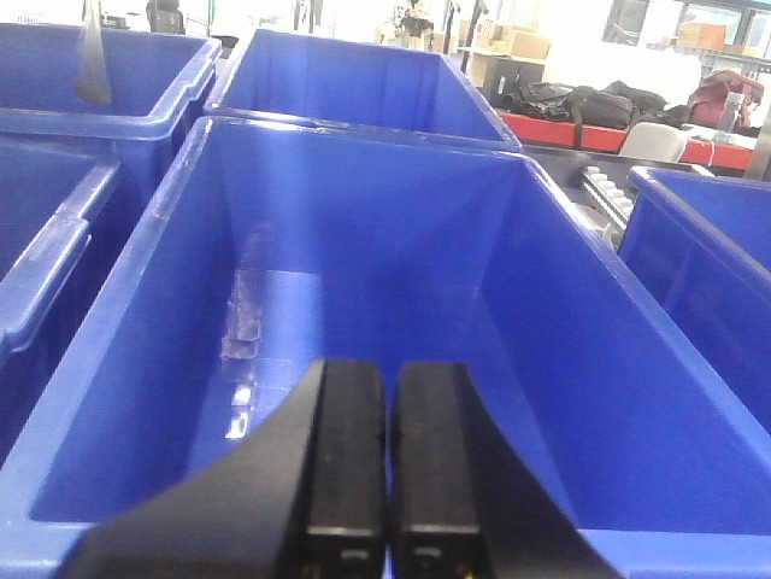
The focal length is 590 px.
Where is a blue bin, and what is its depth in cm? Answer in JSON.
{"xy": [309, 81], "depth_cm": 104.8}
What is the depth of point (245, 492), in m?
0.072
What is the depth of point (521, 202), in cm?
61.6
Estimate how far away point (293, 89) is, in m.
1.051
